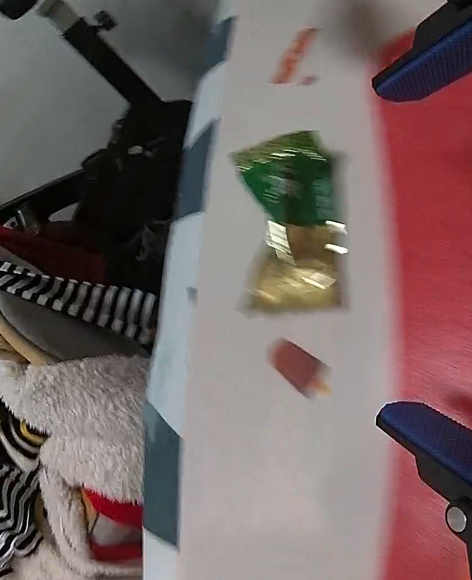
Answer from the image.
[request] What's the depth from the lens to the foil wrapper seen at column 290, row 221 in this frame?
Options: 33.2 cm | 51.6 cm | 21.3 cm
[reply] 21.3 cm
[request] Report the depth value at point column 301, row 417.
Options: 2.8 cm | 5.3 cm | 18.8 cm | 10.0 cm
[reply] 18.8 cm
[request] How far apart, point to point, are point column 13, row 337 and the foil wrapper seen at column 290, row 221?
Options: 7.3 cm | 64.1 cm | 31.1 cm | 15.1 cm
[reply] 31.1 cm
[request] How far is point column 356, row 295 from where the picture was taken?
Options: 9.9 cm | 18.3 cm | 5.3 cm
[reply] 18.3 cm
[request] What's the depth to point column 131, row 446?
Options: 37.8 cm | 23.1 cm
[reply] 37.8 cm
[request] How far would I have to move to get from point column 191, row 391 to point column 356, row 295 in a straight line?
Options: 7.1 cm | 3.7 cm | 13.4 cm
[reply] 13.4 cm
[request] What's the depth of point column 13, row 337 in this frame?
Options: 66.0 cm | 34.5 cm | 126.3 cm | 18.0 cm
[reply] 34.5 cm
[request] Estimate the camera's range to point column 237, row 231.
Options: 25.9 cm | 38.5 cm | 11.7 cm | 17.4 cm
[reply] 25.9 cm
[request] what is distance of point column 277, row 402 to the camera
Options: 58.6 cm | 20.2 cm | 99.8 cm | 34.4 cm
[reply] 20.2 cm
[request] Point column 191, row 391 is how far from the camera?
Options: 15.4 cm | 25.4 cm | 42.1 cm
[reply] 25.4 cm
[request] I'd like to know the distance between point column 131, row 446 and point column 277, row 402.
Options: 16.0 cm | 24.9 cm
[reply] 24.9 cm
